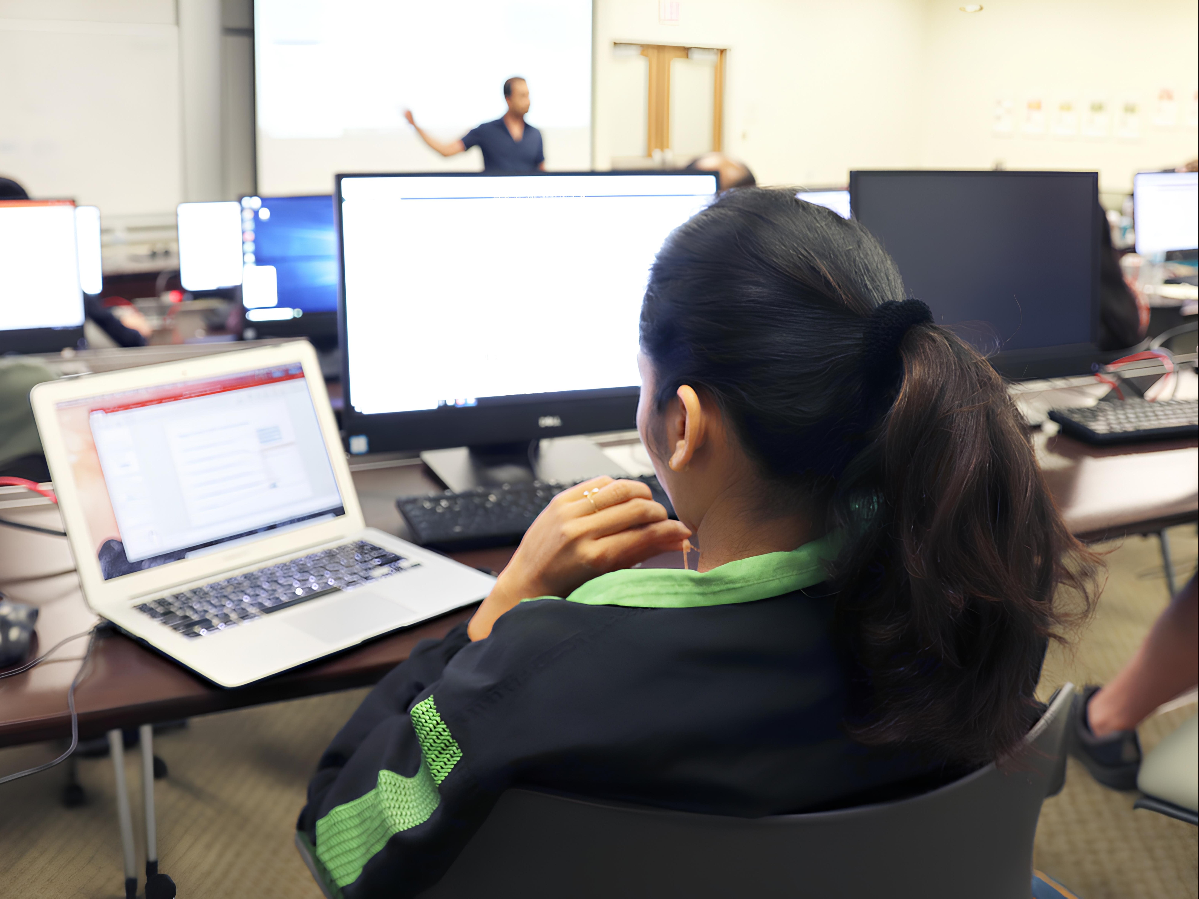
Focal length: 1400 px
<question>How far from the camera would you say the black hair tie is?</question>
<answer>0.93 meters.</answer>
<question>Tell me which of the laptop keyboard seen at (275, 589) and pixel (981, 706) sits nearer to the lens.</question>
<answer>Pixel (981, 706).</answer>
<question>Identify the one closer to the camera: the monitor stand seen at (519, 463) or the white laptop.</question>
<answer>The white laptop.</answer>
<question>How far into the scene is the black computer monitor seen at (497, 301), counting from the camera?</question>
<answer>1.53 meters.</answer>
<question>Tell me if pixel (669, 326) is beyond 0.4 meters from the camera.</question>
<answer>Yes.</answer>
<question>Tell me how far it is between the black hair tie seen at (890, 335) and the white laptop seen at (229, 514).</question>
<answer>0.65 meters.</answer>
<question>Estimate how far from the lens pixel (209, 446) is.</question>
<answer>1.28 meters.</answer>
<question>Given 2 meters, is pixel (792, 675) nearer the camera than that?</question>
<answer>Yes.</answer>
